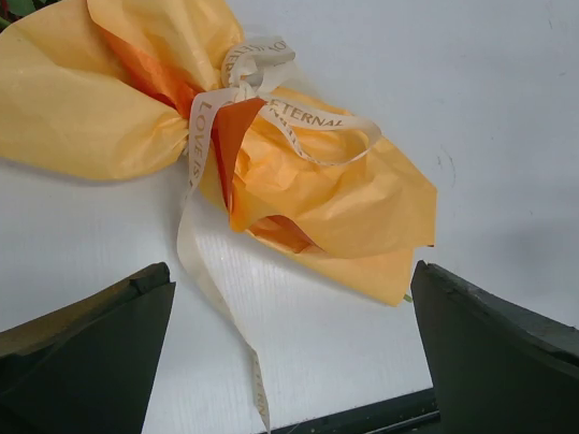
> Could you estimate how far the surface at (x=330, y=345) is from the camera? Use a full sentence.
From the viewpoint of this photo, the surface at (x=330, y=345) is 38.8 centimetres away.
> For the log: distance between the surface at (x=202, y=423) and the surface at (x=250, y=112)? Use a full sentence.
A string stretched from the surface at (x=202, y=423) to the surface at (x=250, y=112) would measure 25.3 centimetres.
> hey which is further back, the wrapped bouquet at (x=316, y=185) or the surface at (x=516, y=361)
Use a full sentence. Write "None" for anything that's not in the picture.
Checking the wrapped bouquet at (x=316, y=185) against the surface at (x=516, y=361), the farther from the camera turns out to be the wrapped bouquet at (x=316, y=185).
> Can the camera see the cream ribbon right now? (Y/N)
Y
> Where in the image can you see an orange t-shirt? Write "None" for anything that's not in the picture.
None
